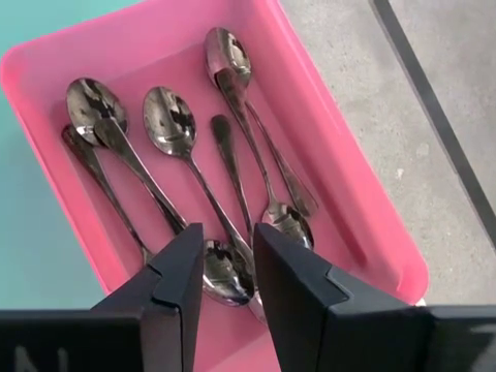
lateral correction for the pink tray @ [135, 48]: 6.2 cm left
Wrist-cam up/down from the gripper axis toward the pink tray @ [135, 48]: Up
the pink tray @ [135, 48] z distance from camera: 24.2 cm
